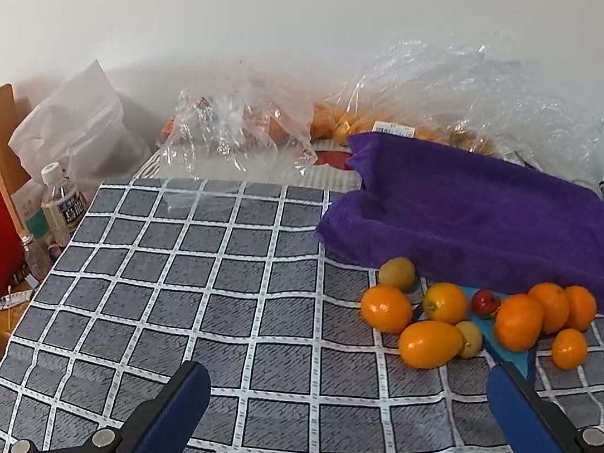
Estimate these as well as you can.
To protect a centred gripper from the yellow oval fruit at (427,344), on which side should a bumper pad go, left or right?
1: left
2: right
2
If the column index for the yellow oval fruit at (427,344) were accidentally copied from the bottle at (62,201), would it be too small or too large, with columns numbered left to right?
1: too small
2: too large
1
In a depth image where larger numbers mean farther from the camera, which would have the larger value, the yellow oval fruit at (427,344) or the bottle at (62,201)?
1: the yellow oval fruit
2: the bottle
2
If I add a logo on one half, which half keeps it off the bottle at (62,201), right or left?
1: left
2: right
2
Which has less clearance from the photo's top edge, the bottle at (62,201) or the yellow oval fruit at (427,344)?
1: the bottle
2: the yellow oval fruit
1
